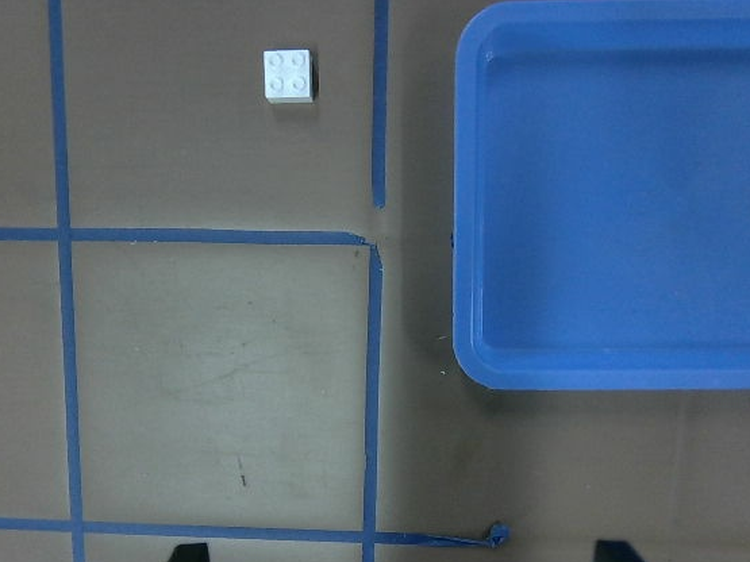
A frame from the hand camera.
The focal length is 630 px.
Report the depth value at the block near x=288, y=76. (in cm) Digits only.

44.8

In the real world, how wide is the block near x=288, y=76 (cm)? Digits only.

3.8

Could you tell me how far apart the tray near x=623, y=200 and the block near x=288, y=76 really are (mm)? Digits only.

260

